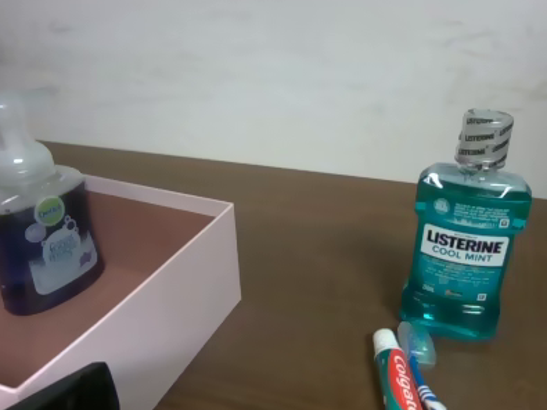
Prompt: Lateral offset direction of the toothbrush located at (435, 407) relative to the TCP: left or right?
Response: The toothbrush located at (435, 407)? right.

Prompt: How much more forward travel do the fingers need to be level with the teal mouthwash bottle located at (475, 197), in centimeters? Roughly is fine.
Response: 21 cm in the pointing direction.

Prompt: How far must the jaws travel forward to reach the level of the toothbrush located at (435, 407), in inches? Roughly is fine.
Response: About 5 in, forward only.

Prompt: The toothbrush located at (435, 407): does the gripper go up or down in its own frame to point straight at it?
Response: It's down.

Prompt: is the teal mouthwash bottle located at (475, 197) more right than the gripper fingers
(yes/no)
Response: Yes.

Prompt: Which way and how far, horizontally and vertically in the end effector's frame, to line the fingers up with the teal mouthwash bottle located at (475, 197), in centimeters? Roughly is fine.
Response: It's 9 cm right and 4 cm down.

